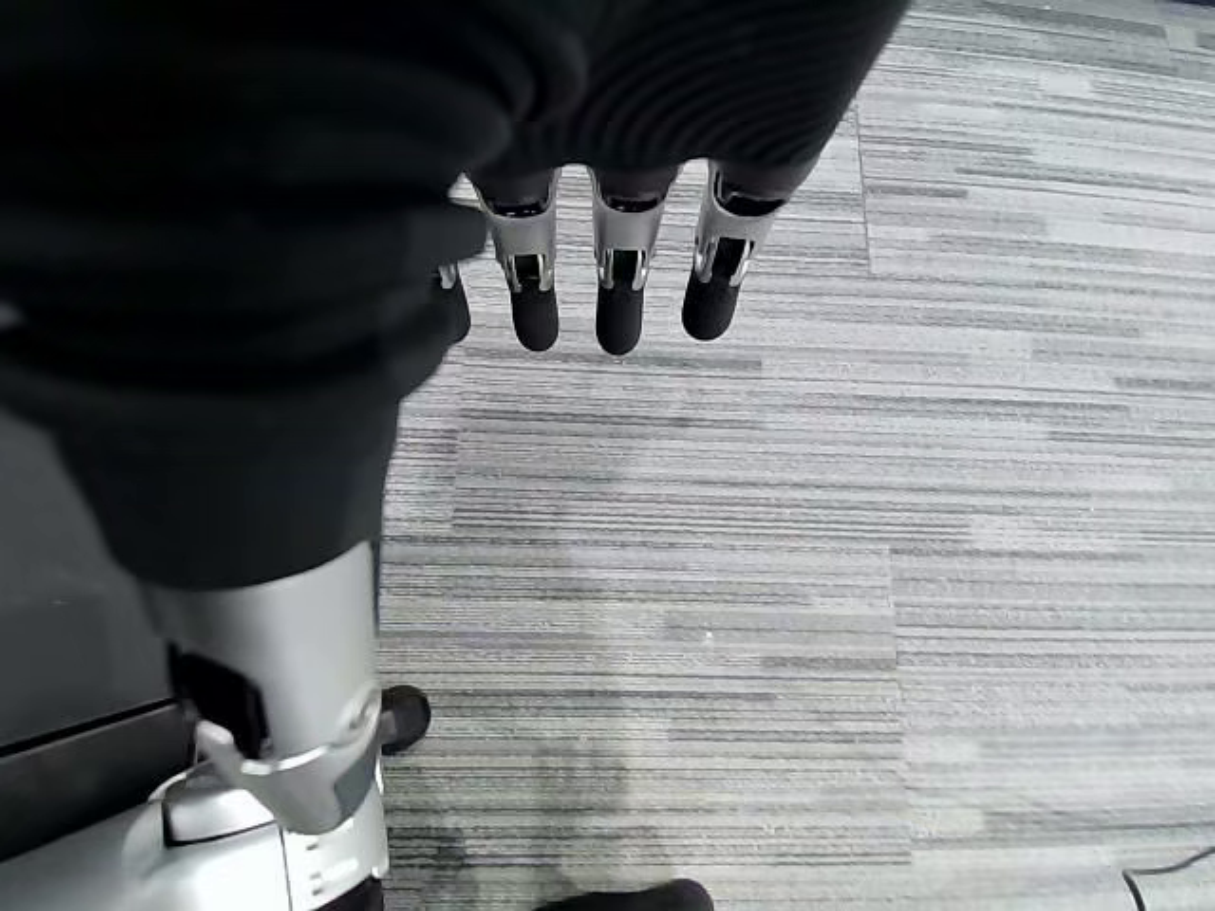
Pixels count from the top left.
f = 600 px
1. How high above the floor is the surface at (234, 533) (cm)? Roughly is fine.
54 centimeters
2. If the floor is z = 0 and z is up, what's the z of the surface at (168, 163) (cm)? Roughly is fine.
56 centimeters
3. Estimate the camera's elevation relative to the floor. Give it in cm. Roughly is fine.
60 centimeters
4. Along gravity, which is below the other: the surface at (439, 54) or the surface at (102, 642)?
the surface at (102, 642)
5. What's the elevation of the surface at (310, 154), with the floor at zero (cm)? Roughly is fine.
56 centimeters
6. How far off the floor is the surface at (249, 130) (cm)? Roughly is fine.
56 centimeters
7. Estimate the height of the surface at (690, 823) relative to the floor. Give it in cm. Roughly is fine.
0 centimeters
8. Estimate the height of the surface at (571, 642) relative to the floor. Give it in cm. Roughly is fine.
0 centimeters
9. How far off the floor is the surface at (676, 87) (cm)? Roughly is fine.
54 centimeters
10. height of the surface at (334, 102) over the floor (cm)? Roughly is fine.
56 centimeters
